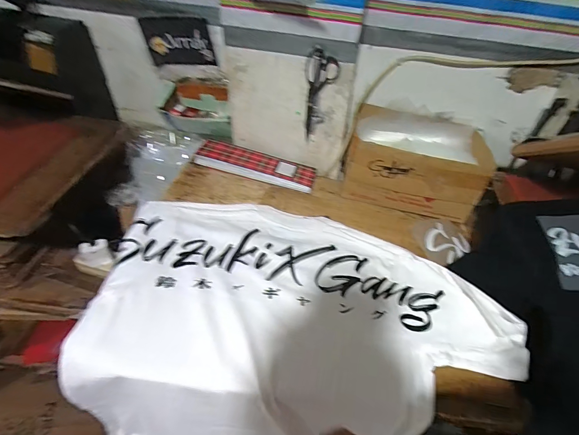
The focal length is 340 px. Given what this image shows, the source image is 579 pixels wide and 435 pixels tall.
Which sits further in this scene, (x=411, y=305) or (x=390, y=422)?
(x=411, y=305)

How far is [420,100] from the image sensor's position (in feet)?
3.17

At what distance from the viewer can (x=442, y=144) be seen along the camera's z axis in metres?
1.02

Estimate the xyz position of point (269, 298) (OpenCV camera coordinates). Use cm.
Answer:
(-3.5, 15.7, 66.2)

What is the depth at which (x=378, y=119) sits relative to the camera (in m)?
1.00

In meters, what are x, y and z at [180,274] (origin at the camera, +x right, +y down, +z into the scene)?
(-0.207, 0.110, 0.687)

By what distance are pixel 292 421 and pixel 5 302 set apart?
2.478 feet

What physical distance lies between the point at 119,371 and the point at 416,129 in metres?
0.95

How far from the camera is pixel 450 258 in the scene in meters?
0.79

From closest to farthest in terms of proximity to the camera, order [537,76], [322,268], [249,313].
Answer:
1. [249,313]
2. [322,268]
3. [537,76]

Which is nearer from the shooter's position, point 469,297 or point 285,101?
point 469,297

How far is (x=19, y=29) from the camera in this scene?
0.98 m

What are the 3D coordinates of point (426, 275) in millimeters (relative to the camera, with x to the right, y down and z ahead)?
(308, 130, 728)

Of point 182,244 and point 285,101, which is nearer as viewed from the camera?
point 182,244

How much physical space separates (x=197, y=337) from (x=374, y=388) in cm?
31.9

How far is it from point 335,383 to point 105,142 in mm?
808

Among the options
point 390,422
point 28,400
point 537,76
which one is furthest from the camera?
point 28,400

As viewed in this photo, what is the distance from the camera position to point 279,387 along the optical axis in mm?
559

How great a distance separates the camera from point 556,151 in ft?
2.08

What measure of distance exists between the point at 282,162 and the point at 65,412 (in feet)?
4.13

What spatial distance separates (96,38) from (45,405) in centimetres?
144.7

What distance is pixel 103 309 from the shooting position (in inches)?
24.27

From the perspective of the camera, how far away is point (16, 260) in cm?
85.6
